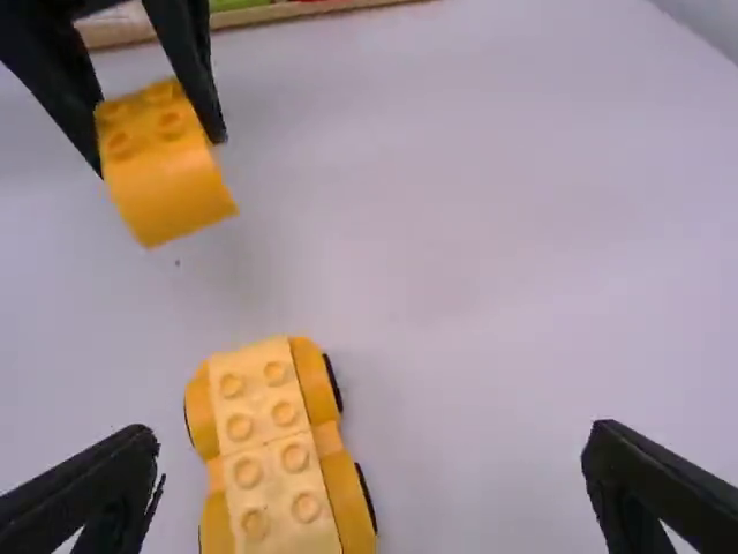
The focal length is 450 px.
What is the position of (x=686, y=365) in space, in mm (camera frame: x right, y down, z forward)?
(154, 40, 218)

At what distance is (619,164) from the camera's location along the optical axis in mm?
297

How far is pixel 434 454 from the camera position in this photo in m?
0.194

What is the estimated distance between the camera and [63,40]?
16.6 cm

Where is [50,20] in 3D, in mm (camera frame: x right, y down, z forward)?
(-114, -94, 160)

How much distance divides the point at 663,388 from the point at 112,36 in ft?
1.458

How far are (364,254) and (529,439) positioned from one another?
0.124m

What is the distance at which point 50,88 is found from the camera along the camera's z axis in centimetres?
13.3

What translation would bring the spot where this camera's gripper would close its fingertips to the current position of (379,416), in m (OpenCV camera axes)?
(0.004, 0.025, 0.108)

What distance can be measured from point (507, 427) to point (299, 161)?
0.660ft

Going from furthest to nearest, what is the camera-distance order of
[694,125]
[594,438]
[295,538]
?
[694,125]
[295,538]
[594,438]

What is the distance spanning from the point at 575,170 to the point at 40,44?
28.2 cm

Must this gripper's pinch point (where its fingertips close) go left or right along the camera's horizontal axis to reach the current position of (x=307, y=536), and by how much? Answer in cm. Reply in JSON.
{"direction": "left", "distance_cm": 2.1}

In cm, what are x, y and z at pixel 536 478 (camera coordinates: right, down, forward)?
(7.0, 8.2, 18.9)

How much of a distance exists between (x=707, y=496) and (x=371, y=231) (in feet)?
0.700

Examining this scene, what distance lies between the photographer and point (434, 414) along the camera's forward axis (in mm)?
203

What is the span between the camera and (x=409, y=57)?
0.362 meters

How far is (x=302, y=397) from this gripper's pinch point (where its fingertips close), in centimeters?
7.8

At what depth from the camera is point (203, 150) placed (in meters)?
0.137

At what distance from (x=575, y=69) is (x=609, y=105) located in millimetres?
48

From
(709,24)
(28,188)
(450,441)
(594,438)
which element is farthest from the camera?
(709,24)

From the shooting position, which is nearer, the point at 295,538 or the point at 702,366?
the point at 295,538

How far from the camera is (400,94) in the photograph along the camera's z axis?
0.335 metres

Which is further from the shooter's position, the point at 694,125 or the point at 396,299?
the point at 694,125

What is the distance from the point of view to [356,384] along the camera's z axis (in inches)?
8.28

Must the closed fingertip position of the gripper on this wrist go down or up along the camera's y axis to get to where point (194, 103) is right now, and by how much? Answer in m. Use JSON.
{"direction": "up", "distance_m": 0.093}
